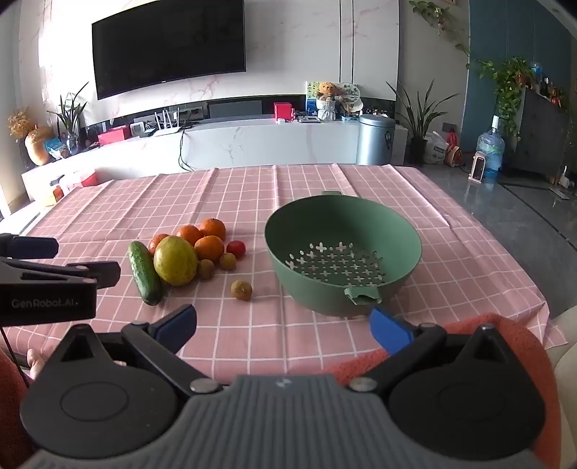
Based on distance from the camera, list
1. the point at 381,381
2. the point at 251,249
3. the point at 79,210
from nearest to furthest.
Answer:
1. the point at 381,381
2. the point at 251,249
3. the point at 79,210

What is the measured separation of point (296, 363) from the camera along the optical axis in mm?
270

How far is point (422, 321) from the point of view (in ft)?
0.993

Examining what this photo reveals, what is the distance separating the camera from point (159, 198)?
1.993 ft

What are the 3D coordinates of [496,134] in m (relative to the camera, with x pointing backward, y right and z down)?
(-1.734, 1.922, -0.989)

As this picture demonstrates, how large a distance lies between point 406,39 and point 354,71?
0.592m

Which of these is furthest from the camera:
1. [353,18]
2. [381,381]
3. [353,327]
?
[353,18]

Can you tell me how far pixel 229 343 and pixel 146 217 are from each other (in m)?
0.377

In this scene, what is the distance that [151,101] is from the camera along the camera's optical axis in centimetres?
173.0

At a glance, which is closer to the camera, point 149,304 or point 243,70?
point 149,304

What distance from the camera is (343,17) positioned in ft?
4.779

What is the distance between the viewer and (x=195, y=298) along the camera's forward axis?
347mm

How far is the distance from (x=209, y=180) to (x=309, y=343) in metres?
0.513

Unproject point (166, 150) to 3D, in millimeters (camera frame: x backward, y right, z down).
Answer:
(-1742, -850, -668)

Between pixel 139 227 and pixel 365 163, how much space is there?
1568mm

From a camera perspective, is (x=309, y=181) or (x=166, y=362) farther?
(x=309, y=181)

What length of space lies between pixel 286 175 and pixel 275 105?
1.439 m

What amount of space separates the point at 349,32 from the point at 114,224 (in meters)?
2.047

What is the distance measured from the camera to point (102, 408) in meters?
0.040

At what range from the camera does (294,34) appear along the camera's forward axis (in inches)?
60.38

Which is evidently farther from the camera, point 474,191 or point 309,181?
point 474,191

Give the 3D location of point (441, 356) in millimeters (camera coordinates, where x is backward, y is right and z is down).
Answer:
(-77, 55, 40)

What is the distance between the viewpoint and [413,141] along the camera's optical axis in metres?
1.891
